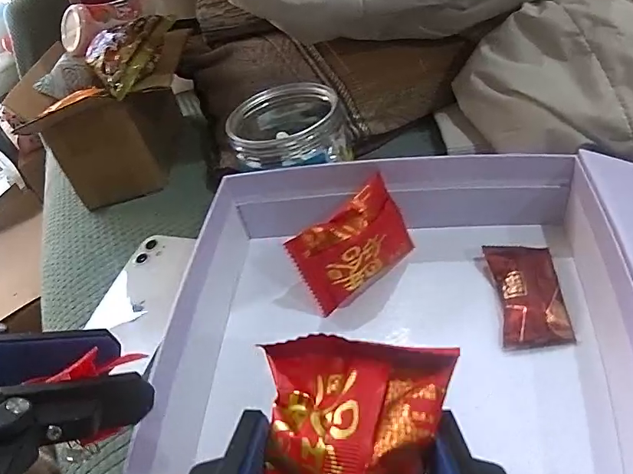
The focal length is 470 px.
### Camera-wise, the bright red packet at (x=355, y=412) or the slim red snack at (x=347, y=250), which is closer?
The bright red packet

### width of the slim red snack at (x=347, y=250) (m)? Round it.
0.04 meters

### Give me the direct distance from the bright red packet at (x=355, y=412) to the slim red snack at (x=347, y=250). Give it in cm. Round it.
15 centimeters

